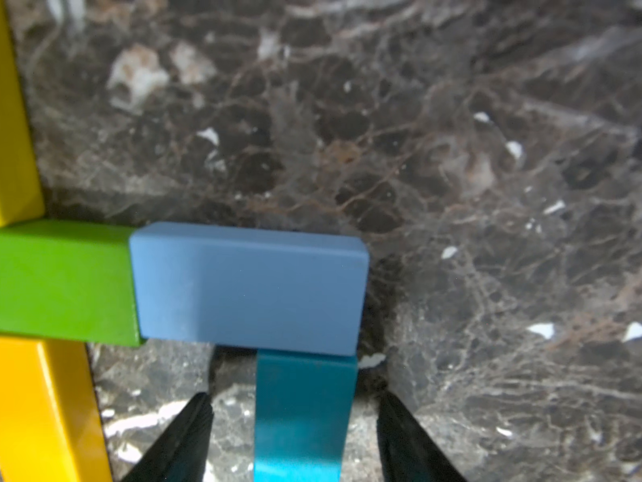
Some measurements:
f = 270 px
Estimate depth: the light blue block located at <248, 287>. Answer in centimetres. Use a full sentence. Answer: The estimated depth of the light blue block located at <248, 287> from the camera is 6.9 cm.
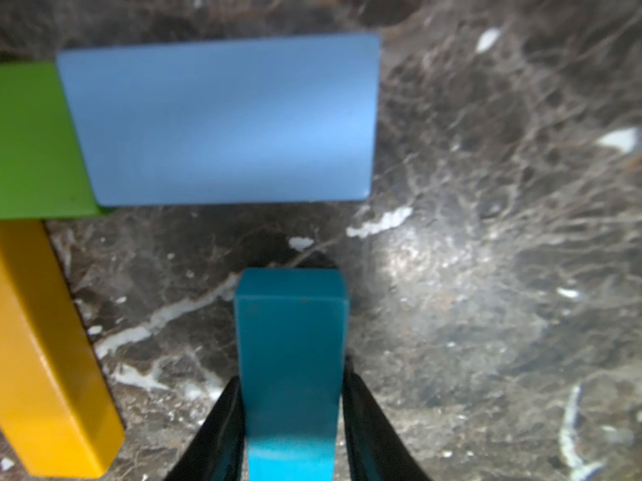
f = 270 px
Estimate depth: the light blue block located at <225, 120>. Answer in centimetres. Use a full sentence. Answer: The estimated depth of the light blue block located at <225, 120> from the camera is 5.1 cm.
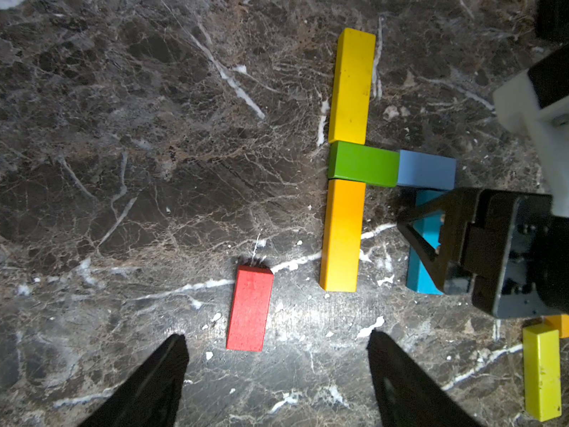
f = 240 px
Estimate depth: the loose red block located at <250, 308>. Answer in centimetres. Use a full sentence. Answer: The estimated depth of the loose red block located at <250, 308> from the camera is 19.5 cm.
